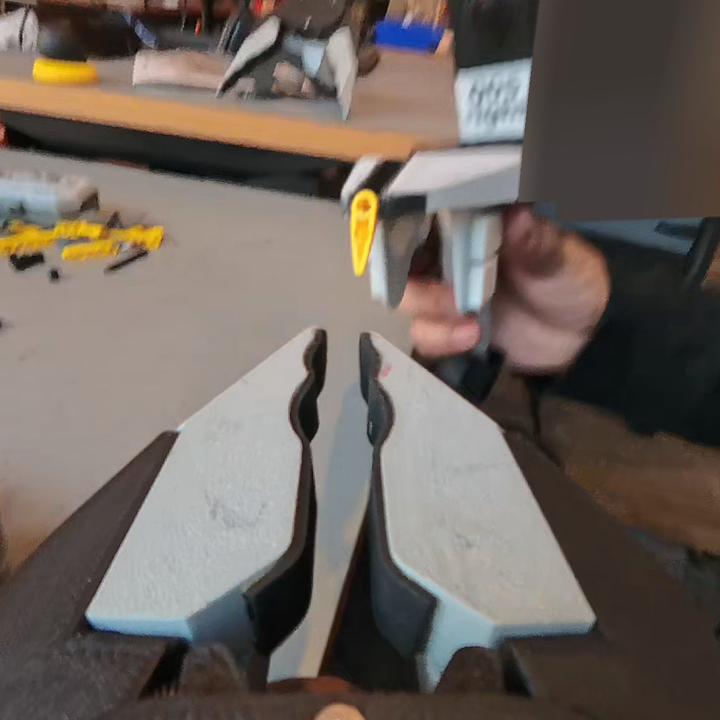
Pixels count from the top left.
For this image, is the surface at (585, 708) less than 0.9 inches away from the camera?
nope
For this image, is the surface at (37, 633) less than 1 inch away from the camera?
nope
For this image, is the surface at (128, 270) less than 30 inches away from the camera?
yep
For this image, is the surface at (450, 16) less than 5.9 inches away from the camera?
nope
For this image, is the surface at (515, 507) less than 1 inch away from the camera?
nope
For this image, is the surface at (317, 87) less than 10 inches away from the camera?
nope
